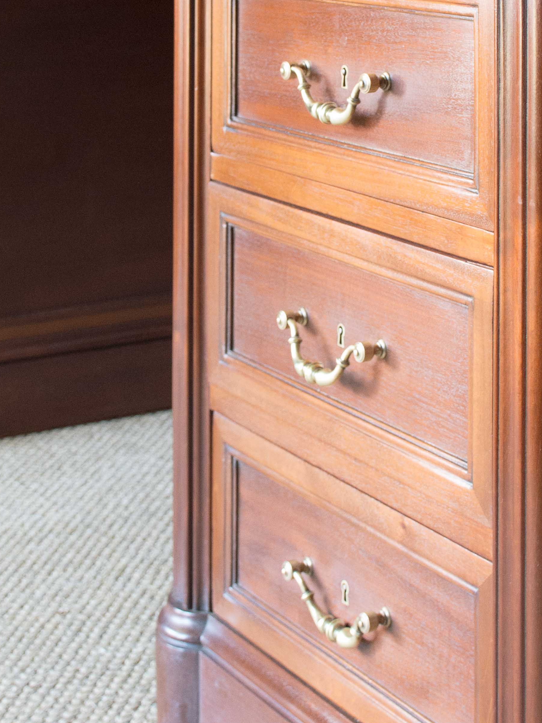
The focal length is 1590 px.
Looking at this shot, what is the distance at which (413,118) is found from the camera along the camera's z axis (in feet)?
3.80

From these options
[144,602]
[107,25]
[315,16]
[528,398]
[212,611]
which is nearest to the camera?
[528,398]

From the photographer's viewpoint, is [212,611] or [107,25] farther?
[107,25]

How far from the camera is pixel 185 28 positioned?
1.44 m

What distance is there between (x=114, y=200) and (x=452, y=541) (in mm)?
1528

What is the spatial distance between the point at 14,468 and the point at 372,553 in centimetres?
121

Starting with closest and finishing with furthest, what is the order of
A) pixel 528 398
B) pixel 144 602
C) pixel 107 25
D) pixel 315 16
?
pixel 528 398
pixel 315 16
pixel 144 602
pixel 107 25

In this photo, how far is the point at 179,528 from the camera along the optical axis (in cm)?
154

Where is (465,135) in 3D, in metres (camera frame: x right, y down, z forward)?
(0.13, -0.16, 1.10)

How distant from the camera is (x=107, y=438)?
99.8 inches

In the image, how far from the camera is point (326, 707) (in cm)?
134

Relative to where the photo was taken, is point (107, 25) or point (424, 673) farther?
point (107, 25)

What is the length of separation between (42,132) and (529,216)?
1.59 m

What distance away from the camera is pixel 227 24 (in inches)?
54.7

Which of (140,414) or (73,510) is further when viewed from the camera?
(140,414)

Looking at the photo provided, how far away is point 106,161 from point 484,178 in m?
1.56

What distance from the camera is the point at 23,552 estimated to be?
6.82 feet

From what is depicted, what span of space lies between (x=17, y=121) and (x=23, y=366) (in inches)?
15.2

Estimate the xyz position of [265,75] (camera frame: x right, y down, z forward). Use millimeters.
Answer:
(-5, -243, 1352)

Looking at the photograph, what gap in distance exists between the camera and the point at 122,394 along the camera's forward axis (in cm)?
264

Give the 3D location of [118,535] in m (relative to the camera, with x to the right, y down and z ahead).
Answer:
(-0.21, 0.24, 2.14)

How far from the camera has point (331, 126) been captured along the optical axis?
1268 millimetres

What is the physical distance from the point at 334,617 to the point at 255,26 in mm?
505
